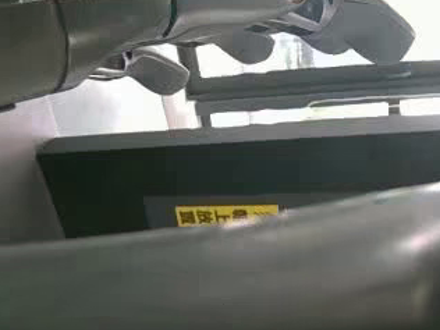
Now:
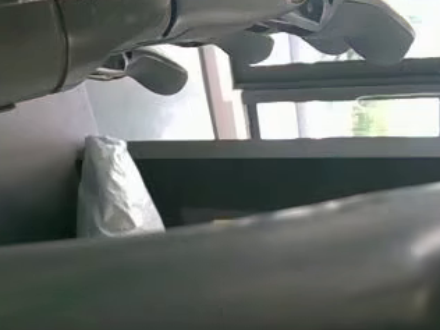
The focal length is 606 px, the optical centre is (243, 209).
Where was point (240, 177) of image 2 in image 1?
[203, 163]
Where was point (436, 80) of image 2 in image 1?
[383, 85]
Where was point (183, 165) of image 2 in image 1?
[147, 154]
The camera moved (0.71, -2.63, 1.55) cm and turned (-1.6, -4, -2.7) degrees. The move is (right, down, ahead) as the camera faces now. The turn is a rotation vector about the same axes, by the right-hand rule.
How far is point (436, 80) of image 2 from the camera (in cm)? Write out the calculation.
Match in image 1: (383, 85)
Lens distortion: small
Corrected for the turn = (383, 85) rotated by (1.6, 4, 2.7) degrees = (436, 73)
Disparity in y = 73 − 80 = -7 px, too small to triangulate
Estimated depth ≈ 247.6 cm
